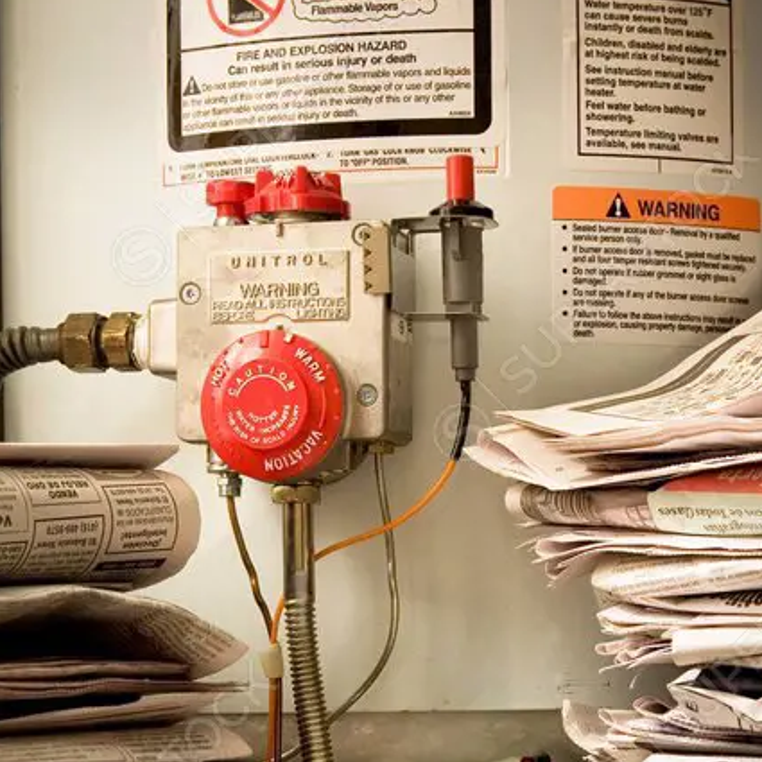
The flexible metal gas hose at (312, 721) closer than 400 millimetres to the lens?
Answer: No.
depth of the red control knob at (273, 407)
I need it in millimeters.
Answer: 1026 millimetres.
What's the camera's distance to the gas valve body (millimeters)?
Answer: 1044 millimetres.
Tell me the distance from the camera to the spot at pixel (49, 741). I need it in millimeters.
Answer: 940 millimetres.
Tell me the distance from the viewpoint to the spot at pixel (160, 513). I need it in millimeters.
Answer: 982 millimetres.
If you measured straight from the flexible metal gas hose at (312, 721) to the red control knob at (273, 407) with a ruler, what would you get (millimeters)?
Answer: 133 millimetres.
